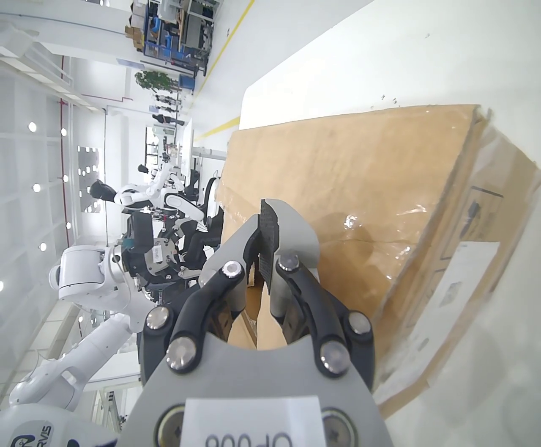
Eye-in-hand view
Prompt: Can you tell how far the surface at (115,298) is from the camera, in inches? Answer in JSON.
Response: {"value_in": 16.4}

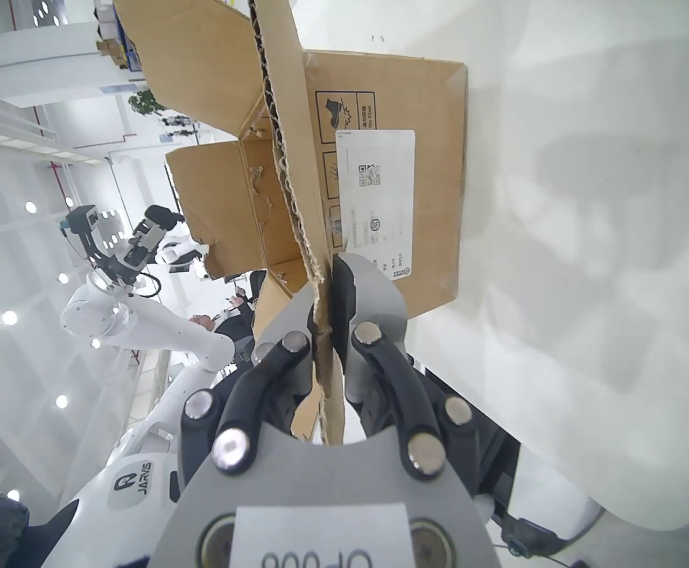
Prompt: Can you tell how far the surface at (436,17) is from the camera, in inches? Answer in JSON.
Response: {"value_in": 8.4}

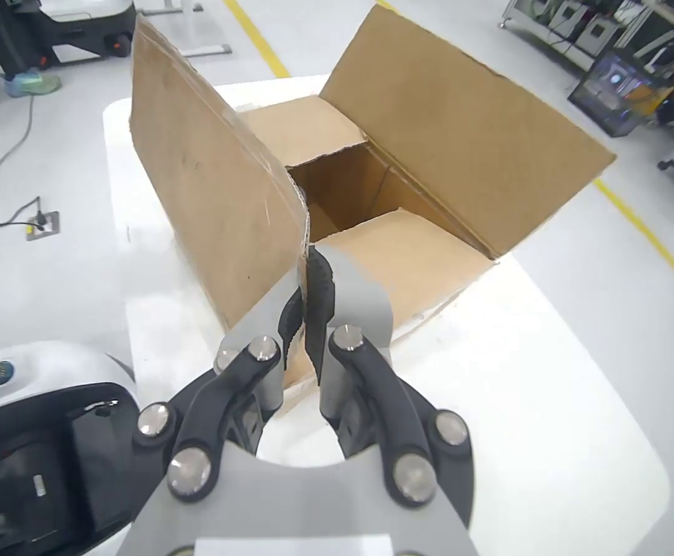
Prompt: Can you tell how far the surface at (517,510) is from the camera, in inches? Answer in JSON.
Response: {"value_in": 13.4}

